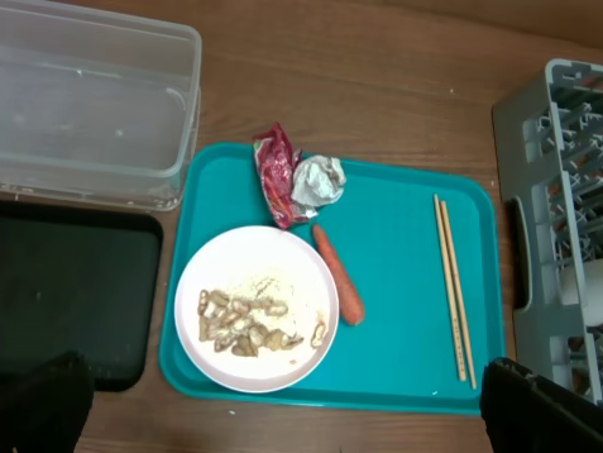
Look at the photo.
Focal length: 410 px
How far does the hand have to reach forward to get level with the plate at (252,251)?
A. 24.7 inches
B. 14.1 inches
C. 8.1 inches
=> B. 14.1 inches
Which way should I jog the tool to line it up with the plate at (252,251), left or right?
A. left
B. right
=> A. left
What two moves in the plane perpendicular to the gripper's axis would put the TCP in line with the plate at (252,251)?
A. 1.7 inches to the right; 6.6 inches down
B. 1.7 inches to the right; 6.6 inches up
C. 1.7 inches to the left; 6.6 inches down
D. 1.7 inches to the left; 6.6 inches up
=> C. 1.7 inches to the left; 6.6 inches down
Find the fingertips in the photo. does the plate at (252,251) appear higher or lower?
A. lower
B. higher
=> B. higher
